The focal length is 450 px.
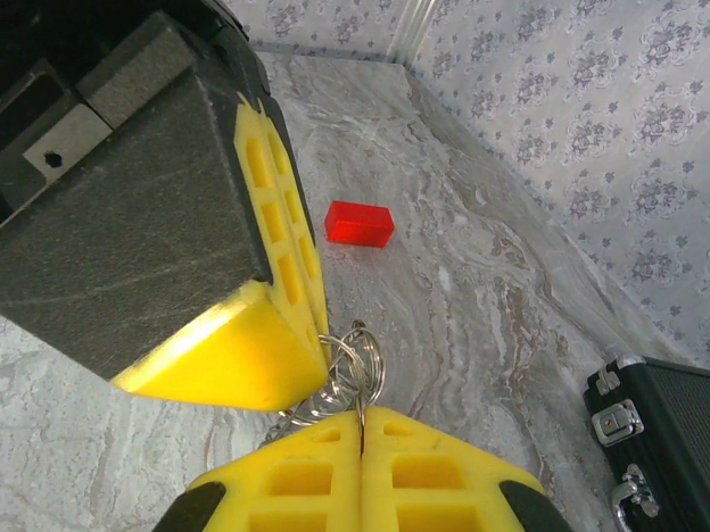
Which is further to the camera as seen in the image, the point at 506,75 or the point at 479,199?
the point at 506,75

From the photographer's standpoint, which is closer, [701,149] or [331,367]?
[331,367]

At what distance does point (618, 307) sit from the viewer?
53.0 cm

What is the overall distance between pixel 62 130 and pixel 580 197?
2.132ft

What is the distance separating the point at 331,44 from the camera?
2.449 ft

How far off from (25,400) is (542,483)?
357 millimetres

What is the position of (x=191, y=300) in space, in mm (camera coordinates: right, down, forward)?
(-28, 6, 75)

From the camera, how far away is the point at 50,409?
0.848 ft

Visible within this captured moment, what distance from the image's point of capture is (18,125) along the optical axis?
78mm

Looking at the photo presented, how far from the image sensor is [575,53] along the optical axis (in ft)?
1.919

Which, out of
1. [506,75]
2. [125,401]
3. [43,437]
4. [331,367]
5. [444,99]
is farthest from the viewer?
[444,99]

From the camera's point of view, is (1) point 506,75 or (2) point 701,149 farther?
(1) point 506,75

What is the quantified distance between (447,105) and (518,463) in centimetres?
61.2

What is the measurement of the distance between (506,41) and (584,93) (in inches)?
6.06

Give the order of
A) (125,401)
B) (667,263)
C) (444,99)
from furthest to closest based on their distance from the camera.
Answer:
(444,99) > (667,263) > (125,401)

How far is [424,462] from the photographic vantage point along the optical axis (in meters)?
0.072

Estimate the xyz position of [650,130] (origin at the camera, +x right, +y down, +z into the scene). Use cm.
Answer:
(35.7, -16.4, 53.0)

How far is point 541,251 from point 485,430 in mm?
279

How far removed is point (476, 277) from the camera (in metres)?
0.472

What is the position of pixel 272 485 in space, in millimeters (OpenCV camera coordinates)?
(-13, 35, 70)

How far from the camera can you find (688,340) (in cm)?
53.4

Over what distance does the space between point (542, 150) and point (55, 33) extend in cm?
67.2

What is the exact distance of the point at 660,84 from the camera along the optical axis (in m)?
0.514
